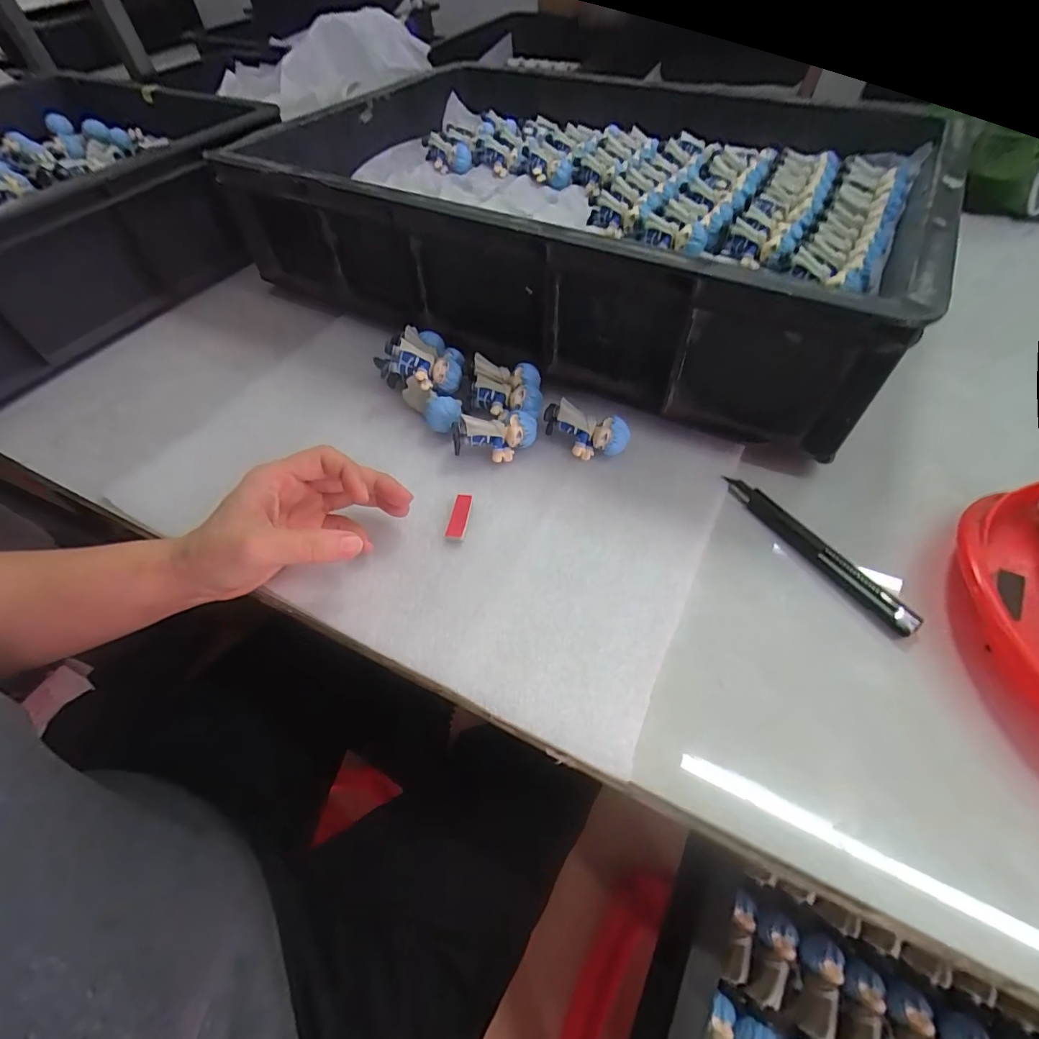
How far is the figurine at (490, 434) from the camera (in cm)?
35.6
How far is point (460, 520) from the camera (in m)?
0.327
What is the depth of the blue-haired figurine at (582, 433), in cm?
35.6
